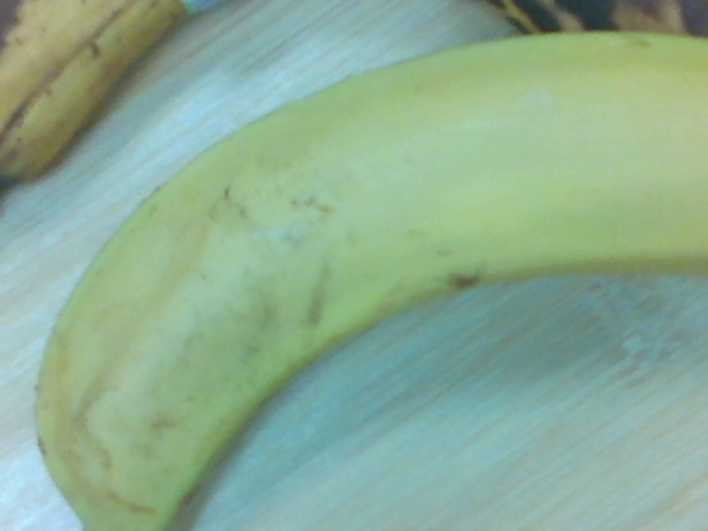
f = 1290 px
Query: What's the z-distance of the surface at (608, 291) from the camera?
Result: 0.246m
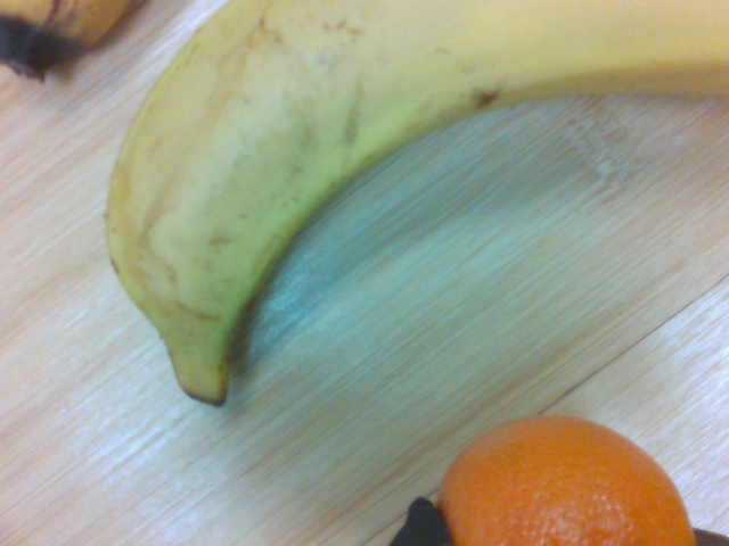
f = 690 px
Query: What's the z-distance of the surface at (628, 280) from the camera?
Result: 0.172m
